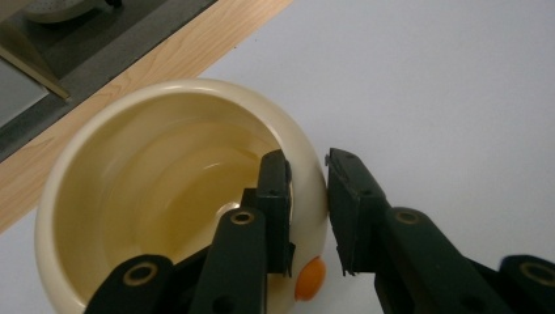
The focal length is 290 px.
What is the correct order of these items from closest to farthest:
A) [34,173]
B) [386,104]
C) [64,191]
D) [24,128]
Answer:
[64,191], [386,104], [34,173], [24,128]

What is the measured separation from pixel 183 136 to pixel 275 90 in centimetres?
10.7

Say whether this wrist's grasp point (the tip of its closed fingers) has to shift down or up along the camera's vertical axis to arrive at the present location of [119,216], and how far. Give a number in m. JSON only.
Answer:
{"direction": "down", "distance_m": 0.022}

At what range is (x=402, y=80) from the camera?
219mm

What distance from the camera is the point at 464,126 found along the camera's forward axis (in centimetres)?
19.5

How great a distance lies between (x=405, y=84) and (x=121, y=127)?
0.195 metres

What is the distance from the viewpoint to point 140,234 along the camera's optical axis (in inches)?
5.72

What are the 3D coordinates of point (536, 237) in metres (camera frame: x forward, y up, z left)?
(0.160, -0.046, -0.147)

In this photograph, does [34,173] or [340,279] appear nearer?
[340,279]

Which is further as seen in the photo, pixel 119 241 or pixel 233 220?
pixel 119 241

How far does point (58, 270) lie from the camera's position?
0.306 ft

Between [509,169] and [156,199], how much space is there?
0.215m

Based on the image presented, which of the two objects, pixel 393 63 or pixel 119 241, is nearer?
pixel 119 241

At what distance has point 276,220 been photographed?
0.076 metres

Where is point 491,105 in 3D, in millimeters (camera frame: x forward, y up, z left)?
(198, 37, -150)

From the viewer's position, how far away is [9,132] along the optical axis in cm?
110.3

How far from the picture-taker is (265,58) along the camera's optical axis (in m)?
0.252

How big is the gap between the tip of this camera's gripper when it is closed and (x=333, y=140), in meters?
0.101

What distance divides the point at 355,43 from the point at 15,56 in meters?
1.268

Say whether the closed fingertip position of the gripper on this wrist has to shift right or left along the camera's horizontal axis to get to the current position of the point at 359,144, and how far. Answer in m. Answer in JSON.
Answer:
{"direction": "right", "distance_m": 0.048}

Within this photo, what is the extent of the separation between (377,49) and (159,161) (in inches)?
7.60

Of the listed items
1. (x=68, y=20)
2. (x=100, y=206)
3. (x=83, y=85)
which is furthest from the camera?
(x=68, y=20)

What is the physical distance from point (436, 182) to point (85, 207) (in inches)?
7.66

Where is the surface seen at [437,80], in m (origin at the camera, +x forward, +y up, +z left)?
(0.214, 0.058, -0.121)

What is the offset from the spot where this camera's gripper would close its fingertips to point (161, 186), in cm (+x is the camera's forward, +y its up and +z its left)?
(4.3, -0.9, 7.4)

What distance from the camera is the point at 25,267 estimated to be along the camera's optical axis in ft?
0.677

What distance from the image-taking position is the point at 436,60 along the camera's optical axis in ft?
0.726
